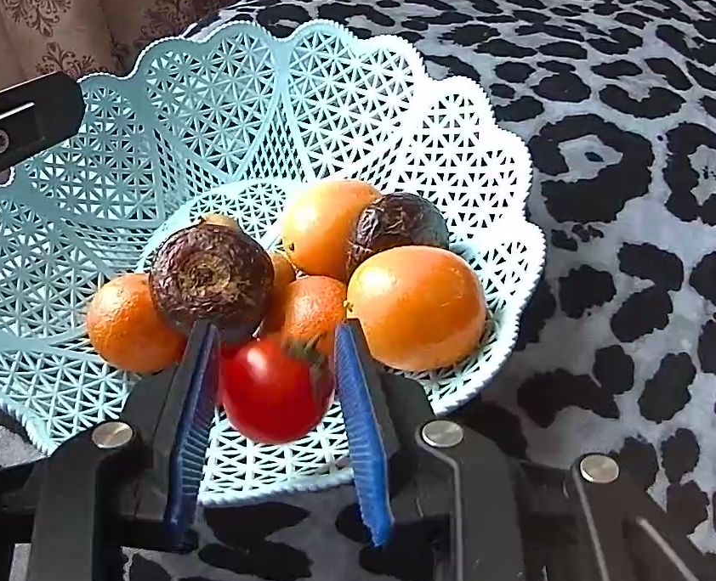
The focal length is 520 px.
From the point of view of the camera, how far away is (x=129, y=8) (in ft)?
1.864

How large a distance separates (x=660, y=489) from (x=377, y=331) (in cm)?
12.2

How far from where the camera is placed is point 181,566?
146 millimetres

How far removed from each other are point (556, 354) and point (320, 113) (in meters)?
0.156

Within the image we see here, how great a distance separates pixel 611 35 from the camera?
1.035ft

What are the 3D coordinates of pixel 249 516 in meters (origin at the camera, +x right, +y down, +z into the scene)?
(-0.033, 0.076, 0.159)

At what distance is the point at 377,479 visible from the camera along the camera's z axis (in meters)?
0.078

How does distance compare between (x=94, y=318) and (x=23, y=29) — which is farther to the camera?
(x=23, y=29)

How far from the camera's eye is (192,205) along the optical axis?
0.788 ft

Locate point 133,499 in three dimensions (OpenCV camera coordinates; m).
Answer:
(-0.032, 0.033, 0.070)

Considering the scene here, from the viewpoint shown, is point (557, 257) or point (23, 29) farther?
point (23, 29)

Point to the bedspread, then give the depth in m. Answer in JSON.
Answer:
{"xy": [707, 237], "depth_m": 0.214}

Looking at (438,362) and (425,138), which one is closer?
(438,362)

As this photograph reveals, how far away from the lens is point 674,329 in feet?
0.628

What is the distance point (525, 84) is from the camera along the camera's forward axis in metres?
0.283

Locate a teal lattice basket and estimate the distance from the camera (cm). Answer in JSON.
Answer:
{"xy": [196, 126], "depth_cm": 24.4}

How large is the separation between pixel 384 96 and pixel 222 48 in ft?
0.280

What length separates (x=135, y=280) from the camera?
0.576 ft

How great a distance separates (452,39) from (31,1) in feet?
1.631
